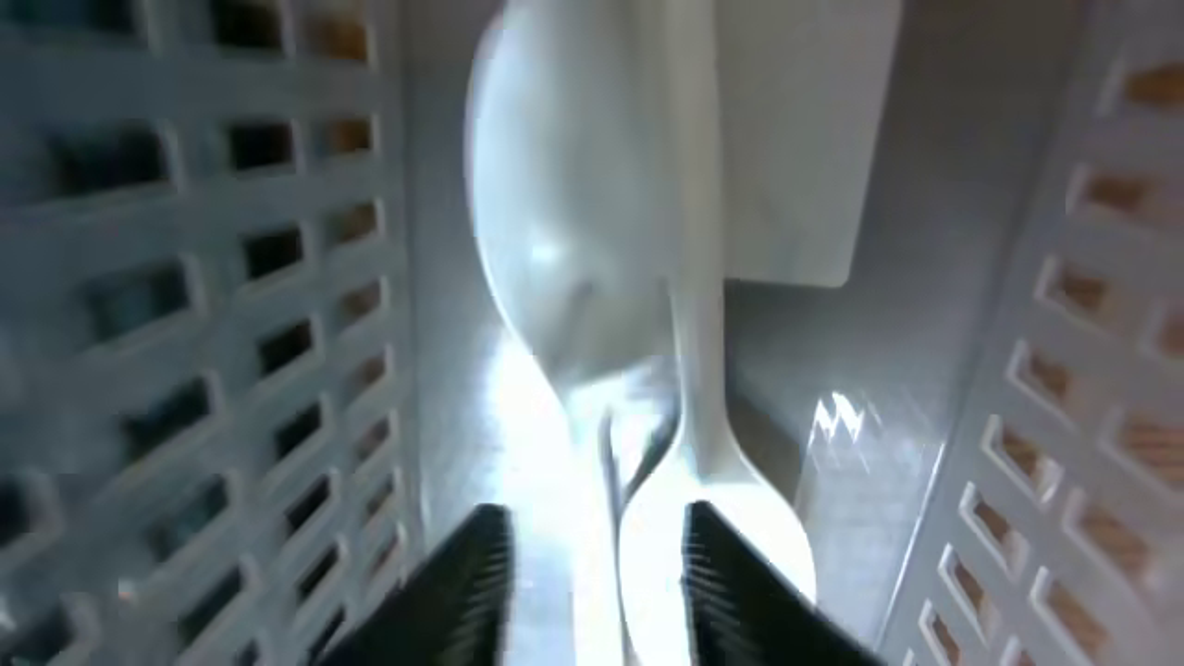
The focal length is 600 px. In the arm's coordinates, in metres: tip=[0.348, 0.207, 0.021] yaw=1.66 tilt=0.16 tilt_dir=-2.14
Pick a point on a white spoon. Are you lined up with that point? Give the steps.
White spoon: at (554, 259)
Where the gripper would land: (605, 456)
Offset right in the picture ~ -0.008 m
Offset up in the picture ~ 0.041 m
Picture right, in the arm's axes = (cos(yaw), sin(yaw)) = (cos(1.66), sin(1.66)) = (-0.089, 0.996)
Picture up, in the arm's axes = (-sin(yaw), cos(yaw)) = (-0.996, -0.089)
Move = offset right * picture right + offset up * picture up = -0.008 * (-0.089, 0.996) + 0.041 * (-0.996, -0.089) = (-0.040, -0.012) m
New position = tip + move = (0.348, 0.207) + (-0.040, -0.012) = (0.308, 0.195) m
Length of the move = sqrt((-0.040)**2 + (-0.012)**2) = 0.042 m
Lined up (within 0.02 m)? 0.042 >= 0.02, so no
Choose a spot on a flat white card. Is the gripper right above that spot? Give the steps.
Flat white card: at (803, 167)
Where the gripper would land: (605, 456)
Offset right in the picture ~ 0.032 m
Offset up in the picture ~ 0.057 m
Picture right, in the arm's axes = (cos(yaw), sin(yaw)) = (cos(1.66), sin(1.66)) = (-0.089, 0.996)
Picture up, in the arm's axes = (-sin(yaw), cos(yaw)) = (-0.996, -0.089)
Move = offset right * picture right + offset up * picture up = 0.032 * (-0.089, 0.996) + 0.057 * (-0.996, -0.089) = (-0.060, 0.027) m
New position = tip + move = (0.348, 0.207) + (-0.060, 0.027) = (0.288, 0.234) m
Length of the move = sqrt((-0.060)**2 + 0.027**2) = 0.066 m
Lined up (within 0.02 m)? 0.066 >= 0.02, so no
